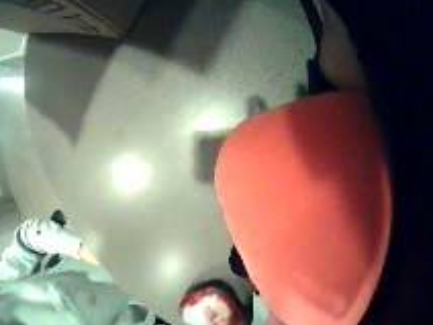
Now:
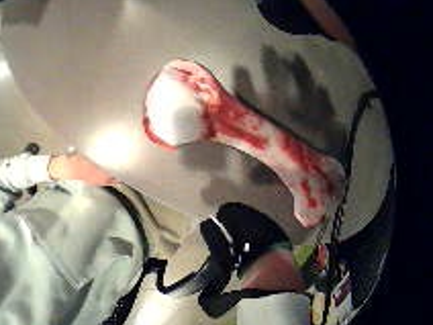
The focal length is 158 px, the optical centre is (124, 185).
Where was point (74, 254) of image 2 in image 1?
[100, 319]
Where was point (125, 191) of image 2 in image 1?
hidden
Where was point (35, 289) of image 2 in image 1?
out of view
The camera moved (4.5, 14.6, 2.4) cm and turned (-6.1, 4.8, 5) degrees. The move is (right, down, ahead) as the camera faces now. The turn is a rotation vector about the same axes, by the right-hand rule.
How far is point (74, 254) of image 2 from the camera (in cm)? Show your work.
Same point in image 1: (100, 319)
Lens distortion: too large to triangulate
Estimated depth ~ 30.8 cm
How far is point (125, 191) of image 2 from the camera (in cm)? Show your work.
Same point in image 1: hidden, so can't triangulate
Estimated depth ~ 43.6 cm
